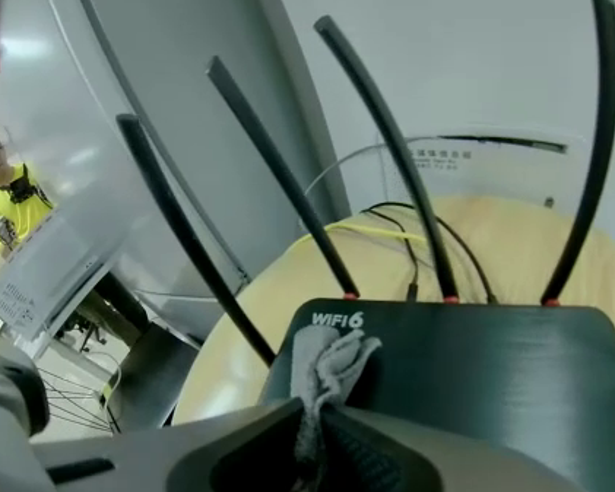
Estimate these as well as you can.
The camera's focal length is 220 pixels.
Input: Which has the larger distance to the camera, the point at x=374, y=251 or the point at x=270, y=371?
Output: the point at x=374, y=251
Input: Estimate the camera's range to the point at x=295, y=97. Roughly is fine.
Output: 601 mm
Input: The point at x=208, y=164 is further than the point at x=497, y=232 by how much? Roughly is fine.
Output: 97 mm
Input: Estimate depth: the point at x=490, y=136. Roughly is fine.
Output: 273 mm
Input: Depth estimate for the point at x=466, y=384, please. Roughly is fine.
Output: 91 mm
